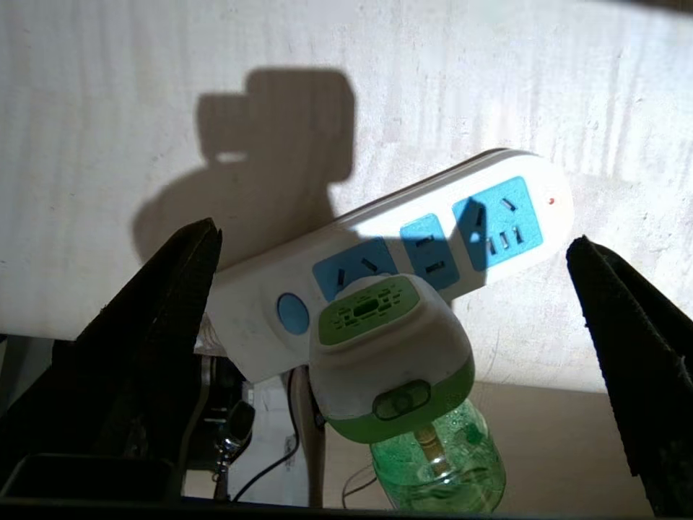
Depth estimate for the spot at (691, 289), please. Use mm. Roughly 260 mm.
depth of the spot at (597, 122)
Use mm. Roughly 234 mm from the viewpoint.
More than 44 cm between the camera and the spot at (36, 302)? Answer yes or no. No.
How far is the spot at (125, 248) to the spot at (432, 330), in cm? Around 16.8 cm.
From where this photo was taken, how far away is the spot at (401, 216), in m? Roughly 0.208 m.
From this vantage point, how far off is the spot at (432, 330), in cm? It's roughly 13.6 cm from the lens.
